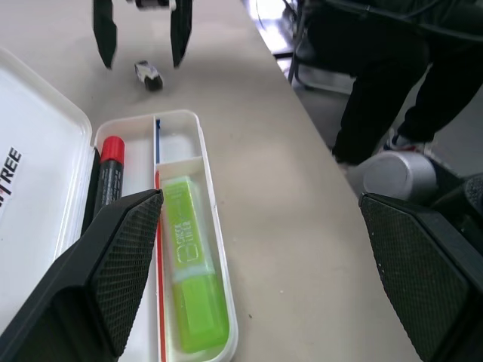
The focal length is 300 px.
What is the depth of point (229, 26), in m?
0.396
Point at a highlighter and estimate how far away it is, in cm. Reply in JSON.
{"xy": [192, 280], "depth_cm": 16.5}
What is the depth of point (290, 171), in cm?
23.4
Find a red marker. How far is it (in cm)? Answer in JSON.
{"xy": [109, 177], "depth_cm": 21.5}
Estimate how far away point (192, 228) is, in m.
0.188
